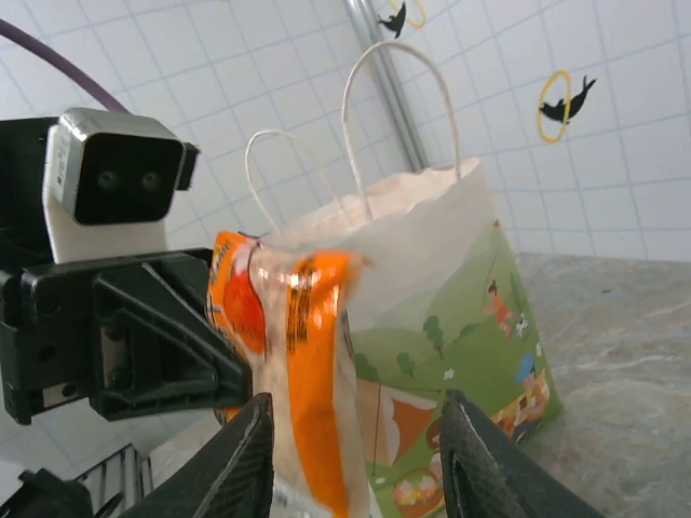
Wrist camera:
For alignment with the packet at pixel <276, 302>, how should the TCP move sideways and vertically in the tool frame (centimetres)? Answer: left 2.5, up 0.4
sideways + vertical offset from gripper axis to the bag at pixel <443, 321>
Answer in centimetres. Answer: right 6.7, down 11.2
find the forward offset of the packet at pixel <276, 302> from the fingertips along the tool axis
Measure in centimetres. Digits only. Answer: 4.0
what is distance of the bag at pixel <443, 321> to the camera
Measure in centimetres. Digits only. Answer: 32.6
